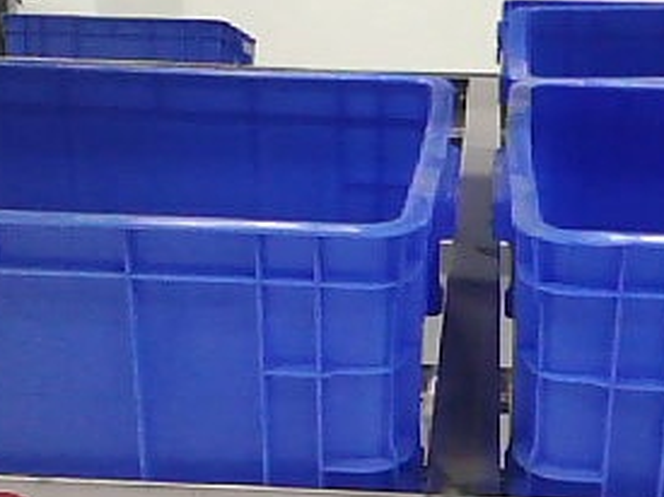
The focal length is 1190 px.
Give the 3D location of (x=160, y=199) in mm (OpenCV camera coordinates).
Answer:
(-126, -36, 891)

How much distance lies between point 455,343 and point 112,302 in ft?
0.816

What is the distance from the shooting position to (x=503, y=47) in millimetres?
1023

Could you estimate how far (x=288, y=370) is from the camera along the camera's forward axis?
1.939 feet

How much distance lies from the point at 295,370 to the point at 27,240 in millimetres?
143

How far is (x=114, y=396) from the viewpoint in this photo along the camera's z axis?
615 mm

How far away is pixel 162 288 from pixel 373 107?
30.6cm

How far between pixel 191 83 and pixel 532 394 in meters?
0.384

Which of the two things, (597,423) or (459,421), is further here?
(459,421)

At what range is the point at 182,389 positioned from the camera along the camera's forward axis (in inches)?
23.90

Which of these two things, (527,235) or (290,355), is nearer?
(527,235)

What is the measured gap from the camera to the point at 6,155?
2.942 feet

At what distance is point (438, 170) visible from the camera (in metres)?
0.635

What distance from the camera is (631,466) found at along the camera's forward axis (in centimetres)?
58.6

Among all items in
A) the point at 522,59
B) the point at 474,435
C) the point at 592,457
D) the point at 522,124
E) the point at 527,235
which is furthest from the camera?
the point at 522,59

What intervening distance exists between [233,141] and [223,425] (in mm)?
308

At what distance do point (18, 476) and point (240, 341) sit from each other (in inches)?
5.66

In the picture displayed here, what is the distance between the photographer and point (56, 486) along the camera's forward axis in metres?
0.626

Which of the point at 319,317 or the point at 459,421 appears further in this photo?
the point at 459,421

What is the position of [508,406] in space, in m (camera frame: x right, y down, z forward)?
(0.100, 0.090, 0.669)

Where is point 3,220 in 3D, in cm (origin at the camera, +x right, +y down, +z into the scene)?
(-15.6, -1.3, 58.5)

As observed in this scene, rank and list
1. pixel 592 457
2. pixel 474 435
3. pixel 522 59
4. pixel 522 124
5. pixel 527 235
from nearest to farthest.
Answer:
1. pixel 527 235
2. pixel 592 457
3. pixel 474 435
4. pixel 522 124
5. pixel 522 59

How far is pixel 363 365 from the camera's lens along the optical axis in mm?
587
